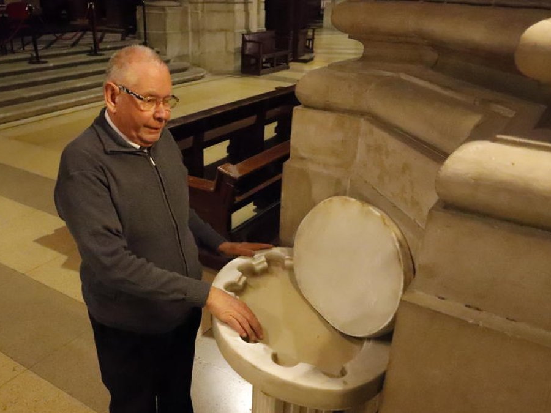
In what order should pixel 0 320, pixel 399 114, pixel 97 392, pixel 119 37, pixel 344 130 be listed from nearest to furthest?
pixel 399 114, pixel 344 130, pixel 97 392, pixel 0 320, pixel 119 37

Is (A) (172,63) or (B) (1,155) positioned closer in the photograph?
(B) (1,155)

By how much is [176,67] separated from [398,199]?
9.16m

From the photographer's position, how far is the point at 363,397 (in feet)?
4.31

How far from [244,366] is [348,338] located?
374 millimetres

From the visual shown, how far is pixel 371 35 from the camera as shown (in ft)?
6.67

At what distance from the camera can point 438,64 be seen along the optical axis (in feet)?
6.22

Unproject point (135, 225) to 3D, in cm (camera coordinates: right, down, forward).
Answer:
(-41, 6, 144)

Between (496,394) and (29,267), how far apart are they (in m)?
3.10

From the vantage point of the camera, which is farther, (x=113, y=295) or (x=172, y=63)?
(x=172, y=63)

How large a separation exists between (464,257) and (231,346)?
2.18 feet

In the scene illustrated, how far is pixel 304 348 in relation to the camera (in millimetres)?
1538

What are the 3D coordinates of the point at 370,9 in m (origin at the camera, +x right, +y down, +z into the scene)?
(0.36, -0.76, 1.94)

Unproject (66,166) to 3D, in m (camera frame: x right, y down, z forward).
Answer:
(-0.58, -0.11, 1.34)

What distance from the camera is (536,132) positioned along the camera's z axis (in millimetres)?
1155

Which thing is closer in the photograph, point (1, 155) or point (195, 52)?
point (1, 155)

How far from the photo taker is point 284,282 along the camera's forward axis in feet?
5.84

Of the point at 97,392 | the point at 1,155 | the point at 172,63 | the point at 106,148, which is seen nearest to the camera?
the point at 106,148

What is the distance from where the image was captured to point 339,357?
4.91 ft

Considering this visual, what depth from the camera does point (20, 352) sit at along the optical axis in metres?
2.55

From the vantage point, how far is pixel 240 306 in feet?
4.88

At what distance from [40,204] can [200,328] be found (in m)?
2.41

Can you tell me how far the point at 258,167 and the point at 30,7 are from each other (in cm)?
794
